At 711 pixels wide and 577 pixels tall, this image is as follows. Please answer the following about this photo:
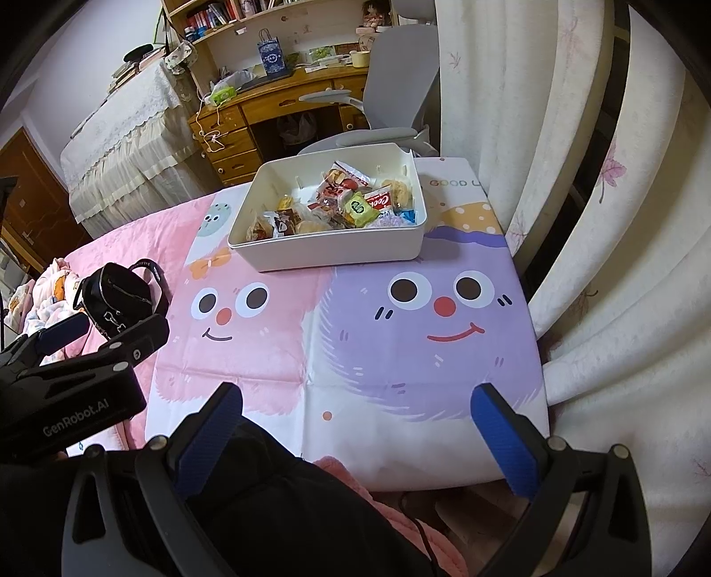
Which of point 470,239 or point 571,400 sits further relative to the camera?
point 470,239

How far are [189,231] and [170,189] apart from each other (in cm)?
95.7

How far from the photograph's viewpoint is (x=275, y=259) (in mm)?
430

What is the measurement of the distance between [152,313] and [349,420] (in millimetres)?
711

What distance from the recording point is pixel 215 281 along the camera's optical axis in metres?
0.485

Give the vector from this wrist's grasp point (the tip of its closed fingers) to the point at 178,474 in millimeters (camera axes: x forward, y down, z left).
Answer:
(-72, 15, 55)

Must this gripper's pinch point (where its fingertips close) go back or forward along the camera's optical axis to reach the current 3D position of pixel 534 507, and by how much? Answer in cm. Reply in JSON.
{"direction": "back", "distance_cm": 8.6}

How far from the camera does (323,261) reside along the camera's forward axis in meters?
0.436

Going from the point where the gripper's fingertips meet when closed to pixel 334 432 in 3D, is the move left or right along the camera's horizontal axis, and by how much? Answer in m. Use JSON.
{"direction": "left", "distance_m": 0.031}

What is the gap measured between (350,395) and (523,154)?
1.451 feet

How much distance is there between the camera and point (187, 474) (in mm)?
62

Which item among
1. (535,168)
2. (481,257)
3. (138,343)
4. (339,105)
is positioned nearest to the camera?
(138,343)

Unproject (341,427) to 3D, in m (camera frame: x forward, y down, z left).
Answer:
(0.331, 0.158, 0.021)

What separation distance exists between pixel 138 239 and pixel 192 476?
4.007ft

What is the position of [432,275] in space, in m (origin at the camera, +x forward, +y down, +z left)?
(0.415, -0.048, -0.118)

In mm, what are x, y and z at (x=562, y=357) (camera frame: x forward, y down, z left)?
(271, 67, -262)

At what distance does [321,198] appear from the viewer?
1.568ft

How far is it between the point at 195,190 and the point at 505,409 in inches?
71.66

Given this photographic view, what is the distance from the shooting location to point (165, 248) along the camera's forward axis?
77.5 centimetres

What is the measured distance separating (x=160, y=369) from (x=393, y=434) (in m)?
0.435

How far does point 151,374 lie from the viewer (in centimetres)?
55.3

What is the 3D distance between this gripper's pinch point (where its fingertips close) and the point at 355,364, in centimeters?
24.3

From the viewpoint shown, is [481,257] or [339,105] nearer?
[481,257]

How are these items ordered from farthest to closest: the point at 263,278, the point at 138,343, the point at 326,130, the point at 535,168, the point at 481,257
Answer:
the point at 326,130 > the point at 263,278 > the point at 481,257 > the point at 535,168 > the point at 138,343

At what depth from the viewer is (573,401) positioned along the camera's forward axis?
0.290 metres

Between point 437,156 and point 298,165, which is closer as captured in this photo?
point 298,165

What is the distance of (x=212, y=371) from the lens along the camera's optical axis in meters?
0.395
